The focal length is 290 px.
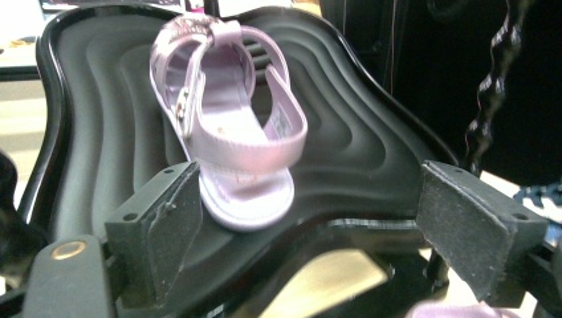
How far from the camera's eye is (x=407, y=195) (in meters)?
0.196

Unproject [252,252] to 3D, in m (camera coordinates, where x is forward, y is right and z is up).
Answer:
(0.141, -0.014, -0.046)

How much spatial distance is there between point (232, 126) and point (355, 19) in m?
1.403

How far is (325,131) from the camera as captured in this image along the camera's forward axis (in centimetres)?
23.3

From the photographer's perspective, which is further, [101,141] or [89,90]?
[89,90]

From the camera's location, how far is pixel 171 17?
0.913 ft

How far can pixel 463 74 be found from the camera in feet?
3.718

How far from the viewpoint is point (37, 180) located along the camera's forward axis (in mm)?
150

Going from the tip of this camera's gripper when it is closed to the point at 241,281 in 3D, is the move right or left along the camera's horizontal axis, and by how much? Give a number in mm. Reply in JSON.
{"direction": "left", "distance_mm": 27}

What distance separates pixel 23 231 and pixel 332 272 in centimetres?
23.3

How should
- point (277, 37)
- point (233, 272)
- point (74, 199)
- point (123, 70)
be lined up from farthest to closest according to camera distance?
point (277, 37), point (123, 70), point (74, 199), point (233, 272)

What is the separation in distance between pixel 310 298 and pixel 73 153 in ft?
0.676

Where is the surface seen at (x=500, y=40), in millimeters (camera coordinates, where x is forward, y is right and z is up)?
(168, 129, 70)

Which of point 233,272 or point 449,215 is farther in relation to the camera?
point 233,272

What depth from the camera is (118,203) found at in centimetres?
15.9

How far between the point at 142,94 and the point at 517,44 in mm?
250

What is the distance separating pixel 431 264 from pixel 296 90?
194mm

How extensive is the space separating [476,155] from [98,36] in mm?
313

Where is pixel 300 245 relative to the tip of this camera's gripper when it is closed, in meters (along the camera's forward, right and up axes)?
(0.037, 0.000, -0.038)

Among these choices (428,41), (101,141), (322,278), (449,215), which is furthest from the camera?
(428,41)

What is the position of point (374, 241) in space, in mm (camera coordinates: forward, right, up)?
(167, 54, -48)

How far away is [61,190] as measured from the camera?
158 millimetres

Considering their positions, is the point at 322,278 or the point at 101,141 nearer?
the point at 101,141

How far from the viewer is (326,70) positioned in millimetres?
287

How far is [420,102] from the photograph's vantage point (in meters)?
1.311

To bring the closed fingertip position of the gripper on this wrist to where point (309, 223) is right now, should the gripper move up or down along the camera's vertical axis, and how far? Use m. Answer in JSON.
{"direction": "down", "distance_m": 0.028}

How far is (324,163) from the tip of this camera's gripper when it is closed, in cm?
9.5
